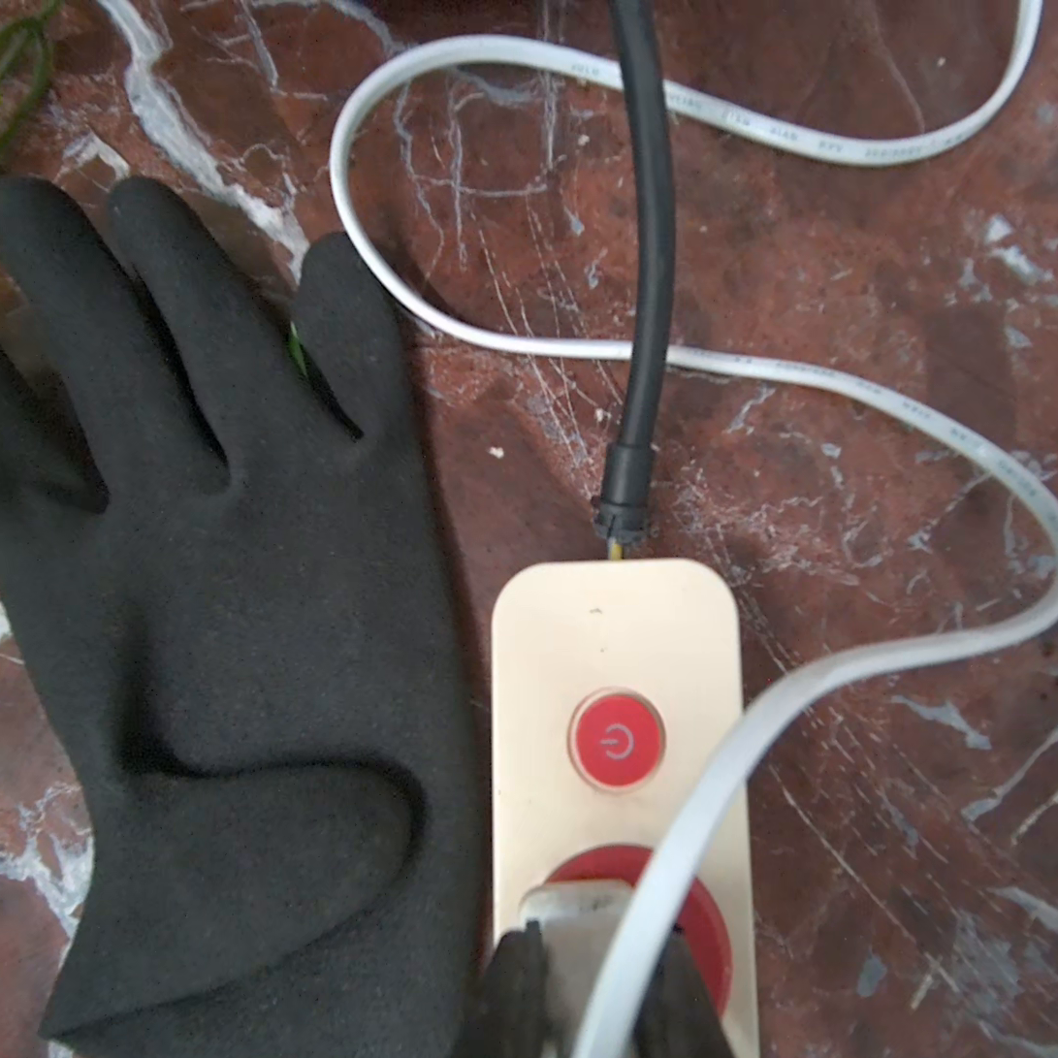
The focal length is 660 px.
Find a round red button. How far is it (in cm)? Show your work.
Position in the image: (616, 740)
Opposite edges: (571, 740), (663, 740)
Size in pixels = 663 - 571 = 92 px
True size ≈ 1.6 cm
Depth = focal length × true size / size in pixels = 660 × 1.6 / 92 = 11.5 cm
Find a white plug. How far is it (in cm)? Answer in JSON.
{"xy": [569, 910], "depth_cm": 9.3}
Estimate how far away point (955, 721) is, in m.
0.143
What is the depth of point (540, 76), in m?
0.165
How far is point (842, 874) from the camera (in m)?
0.140
